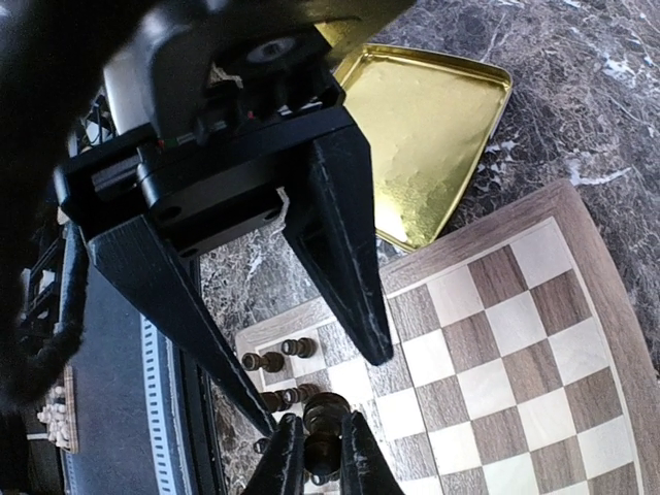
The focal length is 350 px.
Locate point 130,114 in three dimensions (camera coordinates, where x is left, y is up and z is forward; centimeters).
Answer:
(5.4, 3.8, 8.6)

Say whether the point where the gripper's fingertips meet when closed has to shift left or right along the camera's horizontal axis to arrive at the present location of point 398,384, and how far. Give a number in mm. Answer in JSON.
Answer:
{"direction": "right", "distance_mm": 50}

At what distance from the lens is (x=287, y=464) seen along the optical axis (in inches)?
2.59

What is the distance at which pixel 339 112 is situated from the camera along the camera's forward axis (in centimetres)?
10.5

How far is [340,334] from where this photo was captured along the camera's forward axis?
0.245 meters

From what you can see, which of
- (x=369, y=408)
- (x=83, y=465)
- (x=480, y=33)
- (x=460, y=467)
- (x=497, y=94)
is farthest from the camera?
(x=83, y=465)

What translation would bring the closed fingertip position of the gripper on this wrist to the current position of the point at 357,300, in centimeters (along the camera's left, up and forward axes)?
(-1.1, 3.5, 1.7)

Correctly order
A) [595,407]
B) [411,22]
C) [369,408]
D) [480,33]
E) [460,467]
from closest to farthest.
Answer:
[595,407] → [460,467] → [369,408] → [480,33] → [411,22]

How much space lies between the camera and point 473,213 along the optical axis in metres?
0.241

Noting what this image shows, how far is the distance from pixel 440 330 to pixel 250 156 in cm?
16.6

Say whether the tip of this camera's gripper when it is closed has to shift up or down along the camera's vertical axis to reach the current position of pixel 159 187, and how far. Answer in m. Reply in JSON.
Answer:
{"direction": "up", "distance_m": 0.068}

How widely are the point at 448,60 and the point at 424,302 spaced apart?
0.214m

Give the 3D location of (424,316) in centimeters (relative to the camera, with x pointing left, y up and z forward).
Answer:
(-6.6, -4.3, 21.6)

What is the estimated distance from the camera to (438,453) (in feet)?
0.609

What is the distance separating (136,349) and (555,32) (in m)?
0.591

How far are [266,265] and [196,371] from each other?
14.3cm

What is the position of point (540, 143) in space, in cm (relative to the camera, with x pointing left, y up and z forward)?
(-16.5, 7.8, 22.2)

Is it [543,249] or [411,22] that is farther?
[411,22]

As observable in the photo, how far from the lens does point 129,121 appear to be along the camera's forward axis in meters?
0.087

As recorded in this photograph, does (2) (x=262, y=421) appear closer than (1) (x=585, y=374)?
Yes

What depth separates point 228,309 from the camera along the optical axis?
0.345 meters

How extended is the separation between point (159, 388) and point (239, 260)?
0.192 m

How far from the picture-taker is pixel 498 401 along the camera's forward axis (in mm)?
176

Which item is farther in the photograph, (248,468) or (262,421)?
(248,468)

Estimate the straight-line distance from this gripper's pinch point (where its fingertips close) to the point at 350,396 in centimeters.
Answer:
14.5

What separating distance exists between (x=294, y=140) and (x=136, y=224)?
50 millimetres

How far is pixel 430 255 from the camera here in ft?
0.732
